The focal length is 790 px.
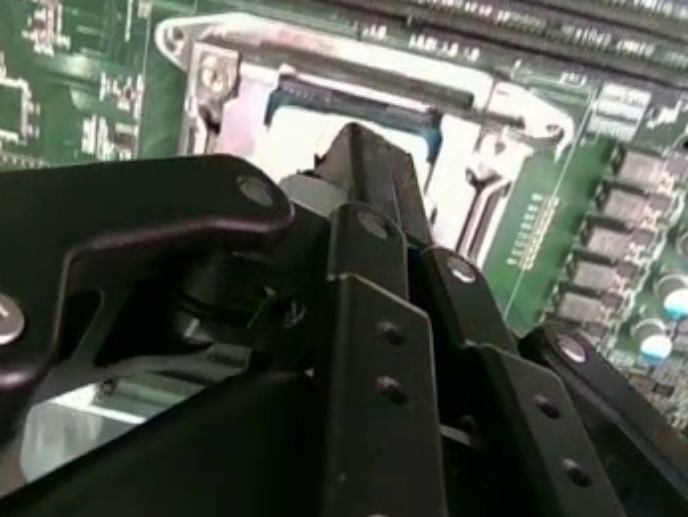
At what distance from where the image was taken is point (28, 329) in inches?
2.79

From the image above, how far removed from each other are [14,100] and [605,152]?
0.150 meters

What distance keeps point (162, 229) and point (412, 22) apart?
10.5cm

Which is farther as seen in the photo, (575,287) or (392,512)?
(575,287)

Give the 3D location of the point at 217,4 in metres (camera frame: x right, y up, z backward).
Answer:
(-0.030, 0.060, -0.183)

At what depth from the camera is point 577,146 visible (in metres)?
0.193

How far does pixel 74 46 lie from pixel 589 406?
14.9 centimetres

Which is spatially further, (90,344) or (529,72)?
(529,72)

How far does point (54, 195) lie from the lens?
8.9 cm

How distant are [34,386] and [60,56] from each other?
14.5 centimetres

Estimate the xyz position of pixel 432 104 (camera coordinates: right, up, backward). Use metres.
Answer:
(0.021, 0.037, -0.187)

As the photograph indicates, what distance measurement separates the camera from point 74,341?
0.092 metres

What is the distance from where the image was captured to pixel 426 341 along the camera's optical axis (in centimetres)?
9.5

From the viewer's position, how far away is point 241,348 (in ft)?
0.359

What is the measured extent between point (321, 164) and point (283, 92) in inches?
1.56

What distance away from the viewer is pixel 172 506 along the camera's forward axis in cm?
6.7

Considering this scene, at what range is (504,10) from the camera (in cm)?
17.6

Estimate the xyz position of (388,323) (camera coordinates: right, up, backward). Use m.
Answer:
(0.005, -0.008, -0.094)

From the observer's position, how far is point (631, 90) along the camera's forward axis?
0.601ft

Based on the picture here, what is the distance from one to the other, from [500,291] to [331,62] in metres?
0.078

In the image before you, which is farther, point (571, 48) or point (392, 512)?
point (571, 48)

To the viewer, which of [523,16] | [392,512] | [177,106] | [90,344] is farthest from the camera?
[177,106]

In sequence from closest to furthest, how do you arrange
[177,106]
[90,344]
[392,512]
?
[392,512]
[90,344]
[177,106]
